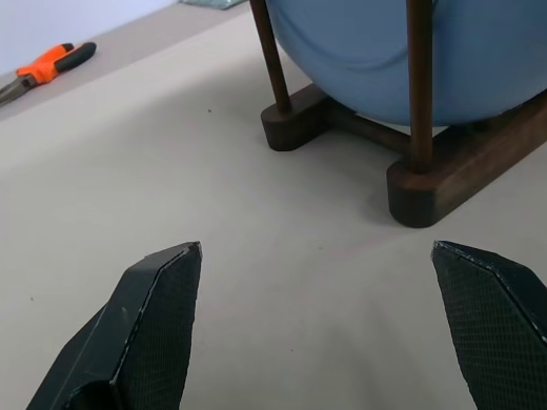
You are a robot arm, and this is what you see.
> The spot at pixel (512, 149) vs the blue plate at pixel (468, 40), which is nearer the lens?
The blue plate at pixel (468, 40).
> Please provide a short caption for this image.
Gripper Facing a Rack on a Pale Surface
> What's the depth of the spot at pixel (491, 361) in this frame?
About 0.075 m.
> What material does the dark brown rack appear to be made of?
It appears to be wood.
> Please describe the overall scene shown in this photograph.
The photograph shows a pale, flat surface viewed from between two dark, textured gripper fingers. A smooth, rounded blue object rests in a dark brown rack with upright rods at the upper right. A hand tool with orange and black handles lies at the upper left.
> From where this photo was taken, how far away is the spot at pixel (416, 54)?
About 0.134 m.
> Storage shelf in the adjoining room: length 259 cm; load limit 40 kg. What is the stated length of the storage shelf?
259 cm
